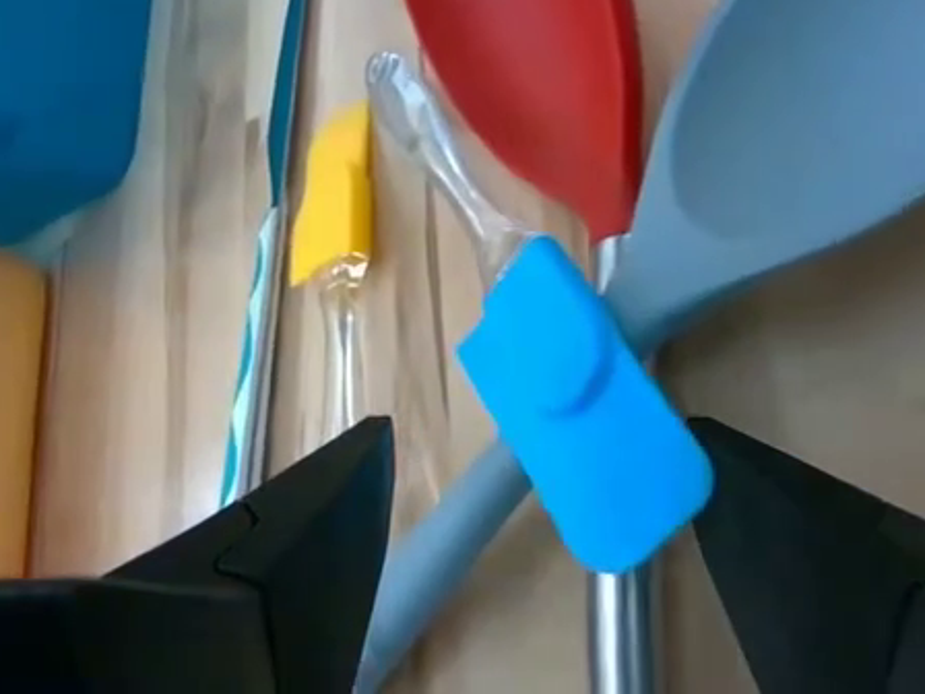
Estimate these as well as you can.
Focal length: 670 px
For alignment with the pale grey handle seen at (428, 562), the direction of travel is left.
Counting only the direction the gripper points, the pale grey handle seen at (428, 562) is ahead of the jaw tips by 0.9 inches.
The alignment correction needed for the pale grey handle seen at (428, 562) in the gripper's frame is 0.8 inches to the left and 1.7 inches down.
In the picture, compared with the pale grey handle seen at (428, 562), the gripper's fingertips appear higher.
